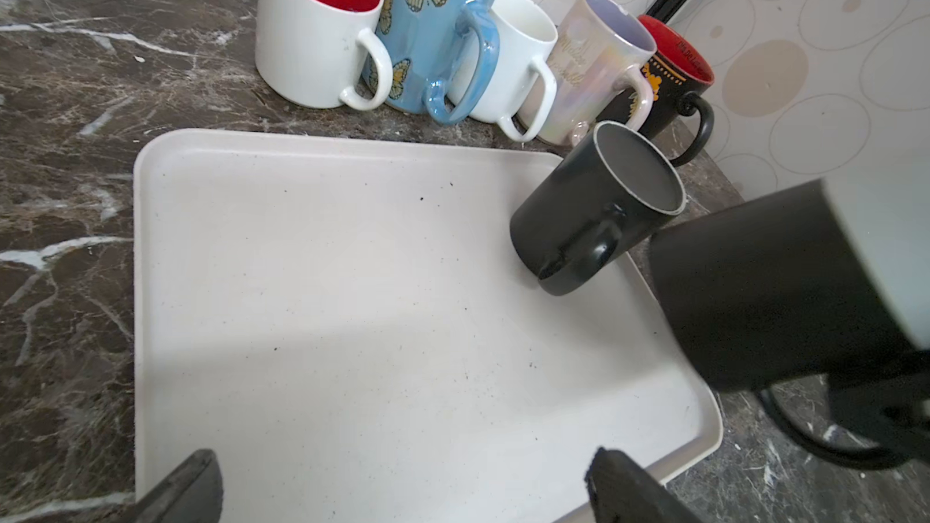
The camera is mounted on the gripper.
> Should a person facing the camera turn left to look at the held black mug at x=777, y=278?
yes
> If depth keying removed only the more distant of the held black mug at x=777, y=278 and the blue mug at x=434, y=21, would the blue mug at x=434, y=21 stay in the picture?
no
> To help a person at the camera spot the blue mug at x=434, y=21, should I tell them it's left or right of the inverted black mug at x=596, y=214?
left
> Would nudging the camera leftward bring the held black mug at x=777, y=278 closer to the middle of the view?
no
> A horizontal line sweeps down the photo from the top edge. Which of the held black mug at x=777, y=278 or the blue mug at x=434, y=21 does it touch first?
the blue mug
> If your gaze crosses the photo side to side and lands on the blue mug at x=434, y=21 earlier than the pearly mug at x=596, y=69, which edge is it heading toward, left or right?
right
